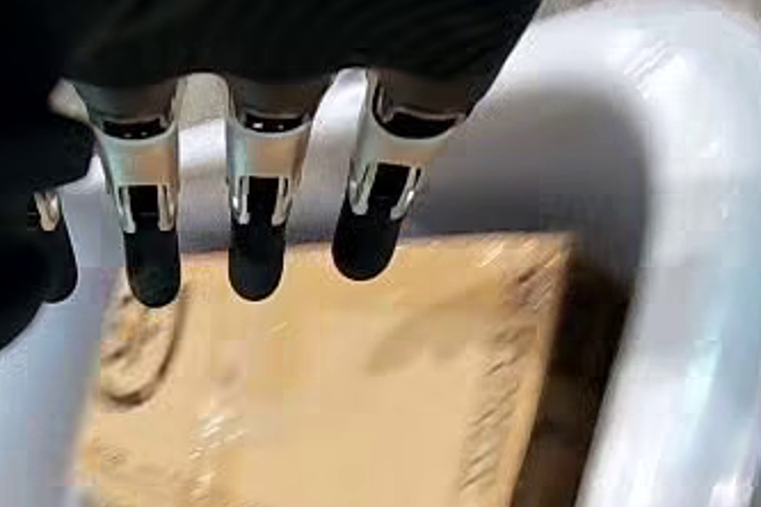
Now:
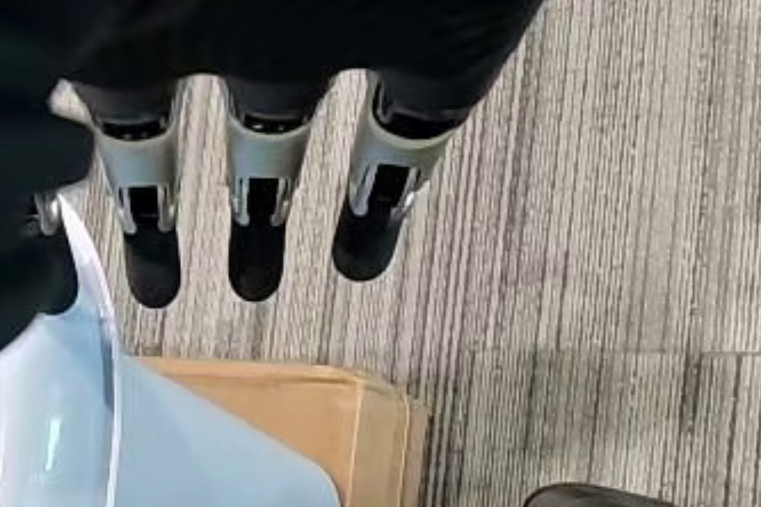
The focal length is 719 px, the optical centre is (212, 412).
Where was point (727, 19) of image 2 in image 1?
out of view
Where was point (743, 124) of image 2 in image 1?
out of view
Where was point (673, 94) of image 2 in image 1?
out of view
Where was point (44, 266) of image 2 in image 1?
on the gripper
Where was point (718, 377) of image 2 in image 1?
out of view
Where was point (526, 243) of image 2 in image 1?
out of view
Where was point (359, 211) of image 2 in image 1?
on the gripper
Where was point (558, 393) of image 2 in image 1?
out of view
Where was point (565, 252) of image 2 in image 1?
out of view
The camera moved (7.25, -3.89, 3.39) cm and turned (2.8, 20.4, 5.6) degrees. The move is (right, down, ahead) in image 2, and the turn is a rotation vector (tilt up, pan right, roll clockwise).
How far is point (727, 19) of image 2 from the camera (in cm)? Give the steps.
Match in image 1: out of view, so can't triangulate
Depth ≈ 54.1 cm
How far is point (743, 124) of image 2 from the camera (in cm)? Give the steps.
Match in image 1: out of view, so can't triangulate
Depth ≈ 53.3 cm
